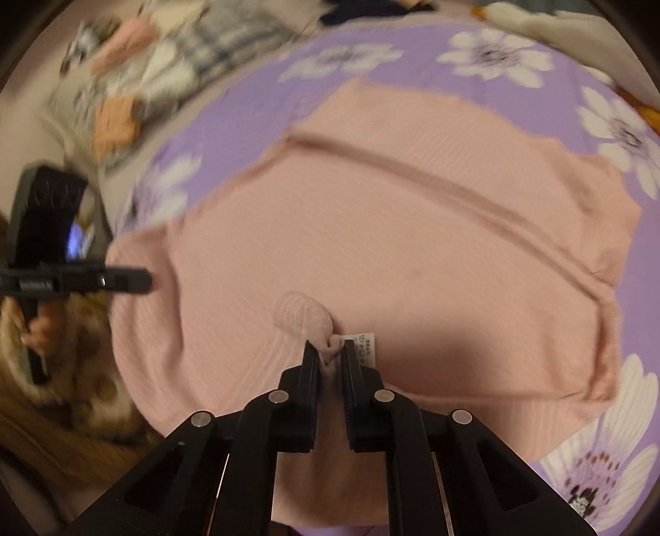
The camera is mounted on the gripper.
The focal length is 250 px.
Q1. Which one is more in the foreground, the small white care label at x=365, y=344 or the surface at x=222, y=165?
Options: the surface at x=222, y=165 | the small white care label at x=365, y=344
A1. the small white care label at x=365, y=344

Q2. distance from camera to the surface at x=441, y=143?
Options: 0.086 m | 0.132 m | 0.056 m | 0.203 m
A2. 0.203 m

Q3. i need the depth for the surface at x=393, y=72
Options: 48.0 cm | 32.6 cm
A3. 32.6 cm

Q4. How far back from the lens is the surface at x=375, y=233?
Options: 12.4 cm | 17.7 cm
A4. 17.7 cm

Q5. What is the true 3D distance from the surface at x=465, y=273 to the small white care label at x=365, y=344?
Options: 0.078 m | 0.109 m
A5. 0.078 m

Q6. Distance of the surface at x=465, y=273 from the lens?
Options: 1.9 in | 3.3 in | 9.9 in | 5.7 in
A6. 5.7 in

